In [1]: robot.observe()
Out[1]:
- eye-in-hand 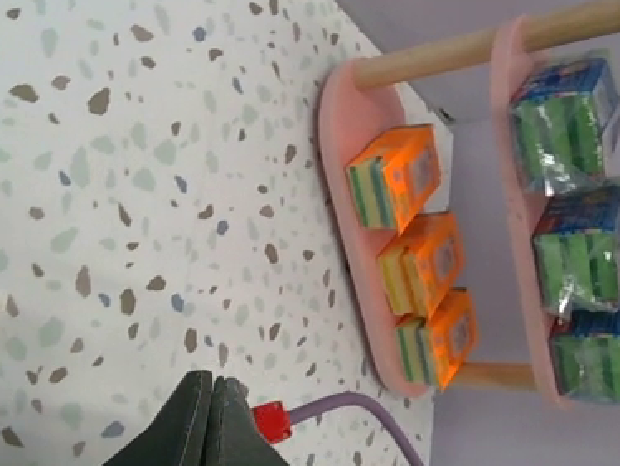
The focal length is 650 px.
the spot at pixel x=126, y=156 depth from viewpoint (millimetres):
453
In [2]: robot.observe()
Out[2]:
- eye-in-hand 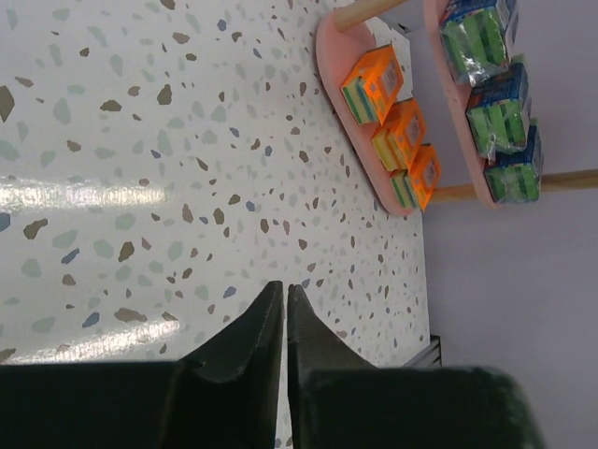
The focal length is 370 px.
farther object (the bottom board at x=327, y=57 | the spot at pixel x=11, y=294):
bottom board at x=327, y=57
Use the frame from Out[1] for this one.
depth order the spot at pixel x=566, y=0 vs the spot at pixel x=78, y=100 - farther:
spot at pixel x=566, y=0
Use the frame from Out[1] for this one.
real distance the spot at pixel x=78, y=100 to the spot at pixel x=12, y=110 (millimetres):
52
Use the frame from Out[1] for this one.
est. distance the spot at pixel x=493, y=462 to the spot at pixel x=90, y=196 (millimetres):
667
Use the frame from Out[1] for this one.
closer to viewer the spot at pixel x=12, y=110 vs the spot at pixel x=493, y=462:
spot at pixel x=12, y=110
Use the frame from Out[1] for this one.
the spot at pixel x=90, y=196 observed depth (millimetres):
422
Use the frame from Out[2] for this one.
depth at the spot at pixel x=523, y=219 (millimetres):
741
